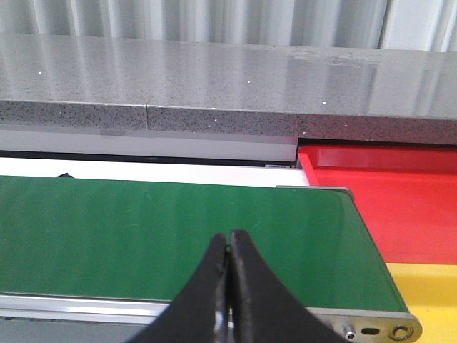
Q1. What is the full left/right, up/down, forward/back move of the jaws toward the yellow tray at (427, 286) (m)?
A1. right by 0.174, down by 0.142, forward by 0.160

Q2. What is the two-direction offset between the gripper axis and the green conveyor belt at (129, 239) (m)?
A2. left by 0.082, down by 0.086

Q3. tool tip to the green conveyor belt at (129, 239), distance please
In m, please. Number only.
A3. 0.188

